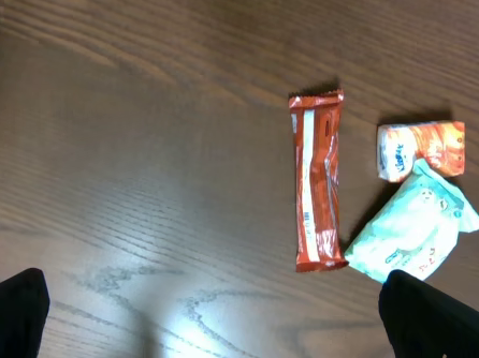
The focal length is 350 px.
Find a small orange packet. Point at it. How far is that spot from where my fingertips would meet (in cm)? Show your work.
Where the fingertips would meet: pixel (208, 289), depth: about 9.5 cm
Small orange packet: pixel (431, 142), depth: about 32.6 cm
Ahead = object depth - fingertip depth = 32.6 - 9.5 = 23.1 cm
Right of the fingertips: about 20.7 cm
Down from the fingertips: about -5.6 cm
Straight-line distance = sqrt(ahead^2 + right^2 + down^2) = sqrt(23.1^2 + 20.7^2 + (-5.6)^2) = 31.5 cm
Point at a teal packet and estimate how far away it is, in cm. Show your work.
Pixel: (405, 241)
Edge pixels: (376, 280), (455, 186)
Size in pixels = sqrt((455 - 376)^2 + (280 - 186)^2) = 123 px
Physical size: about 11.6 cm
Depth = focal length * physical size / size in pixels = 350 * 11.6 / 123 = 33.0 cm
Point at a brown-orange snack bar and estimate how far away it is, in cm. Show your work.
Pixel: (316, 109)
Edge pixels: (316, 95), (320, 270)
Size in pixels = sqrt((320 - 316)^2 + (270 - 95)^2) = 175 px
Physical size: about 17.8 cm
Depth = focal length * physical size / size in pixels = 350 * 17.8 / 175 = 35.6 cm
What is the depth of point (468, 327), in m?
0.06
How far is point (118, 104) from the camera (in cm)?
34.8
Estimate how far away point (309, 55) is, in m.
0.35
